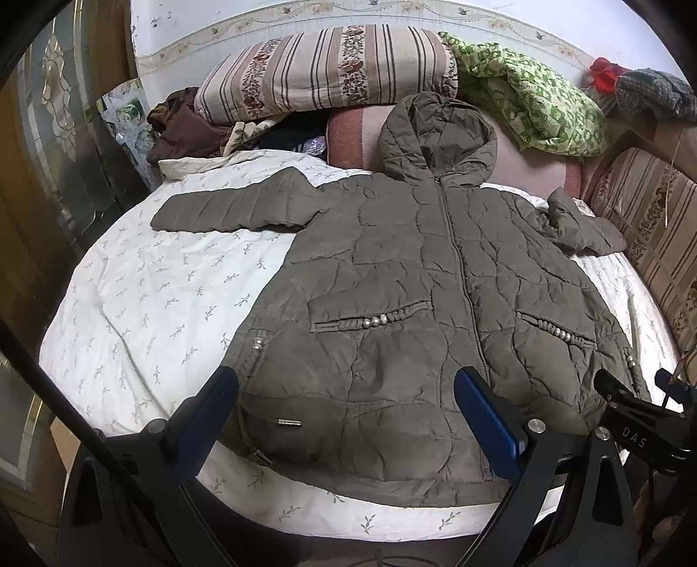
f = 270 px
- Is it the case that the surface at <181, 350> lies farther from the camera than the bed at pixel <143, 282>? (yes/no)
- No
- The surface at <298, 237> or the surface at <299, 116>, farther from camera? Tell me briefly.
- The surface at <299, 116> lies farther out.
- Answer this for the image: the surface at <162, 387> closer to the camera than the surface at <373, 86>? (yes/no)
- Yes
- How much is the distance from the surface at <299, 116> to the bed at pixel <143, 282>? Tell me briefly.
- The distance is about 25.8 inches.
